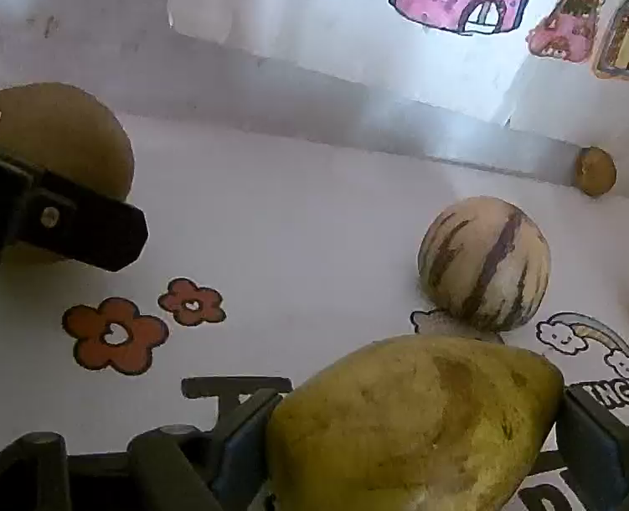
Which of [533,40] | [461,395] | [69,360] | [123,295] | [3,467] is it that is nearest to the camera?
[3,467]

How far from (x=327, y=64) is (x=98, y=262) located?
0.555 ft

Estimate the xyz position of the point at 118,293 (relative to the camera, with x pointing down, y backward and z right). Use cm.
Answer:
(1.2, -19.5, -6.4)

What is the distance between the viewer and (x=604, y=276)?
30.6 cm

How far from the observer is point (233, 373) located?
0.605 feet

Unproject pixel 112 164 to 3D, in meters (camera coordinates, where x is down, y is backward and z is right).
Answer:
(-0.025, -0.170, -0.058)

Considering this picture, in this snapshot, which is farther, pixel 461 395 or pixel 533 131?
pixel 533 131

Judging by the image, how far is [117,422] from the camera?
0.518ft

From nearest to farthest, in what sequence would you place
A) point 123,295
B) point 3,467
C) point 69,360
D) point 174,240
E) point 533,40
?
point 3,467 < point 69,360 < point 123,295 < point 174,240 < point 533,40

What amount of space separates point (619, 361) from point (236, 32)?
21.7 cm

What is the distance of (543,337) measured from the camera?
246 mm

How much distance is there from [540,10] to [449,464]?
0.879 ft

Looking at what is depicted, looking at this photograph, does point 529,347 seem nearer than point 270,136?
Yes

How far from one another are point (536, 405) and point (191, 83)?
0.740 feet

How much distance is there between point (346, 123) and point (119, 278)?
6.36 inches

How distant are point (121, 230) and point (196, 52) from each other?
157 millimetres

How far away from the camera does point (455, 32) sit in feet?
0.96

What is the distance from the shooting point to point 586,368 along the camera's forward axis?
0.24m

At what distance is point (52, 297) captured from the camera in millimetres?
184

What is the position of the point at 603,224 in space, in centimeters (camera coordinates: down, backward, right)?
(-1.9, -35.4, 17.6)

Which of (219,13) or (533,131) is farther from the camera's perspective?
(533,131)

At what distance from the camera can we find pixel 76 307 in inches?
7.29

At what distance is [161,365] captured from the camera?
17.8 cm
